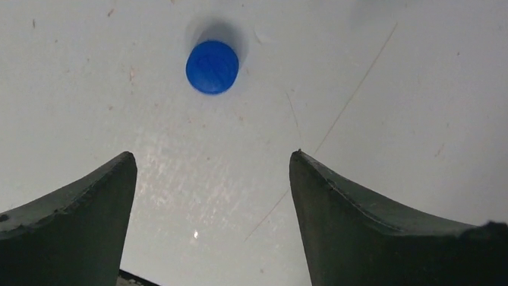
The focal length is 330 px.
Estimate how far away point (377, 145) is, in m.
0.21
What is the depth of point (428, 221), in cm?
6.9
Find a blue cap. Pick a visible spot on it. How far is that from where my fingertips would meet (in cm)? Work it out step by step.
Where the fingertips would meet: at (211, 157), depth ≈ 14.9 cm
Blue cap: at (212, 66), depth ≈ 18.8 cm
Forward = object depth − fingertip depth = 18.8 − 14.9 = 3.9 cm
Right of the fingertips ≈ 0.1 cm
Down from the fingertips ≈ -4.7 cm
Straight-line distance = √(forward² + right² + down²) = √(3.9² + 0.1² + (-4.7)²) = 6.1 cm
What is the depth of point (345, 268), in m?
0.08
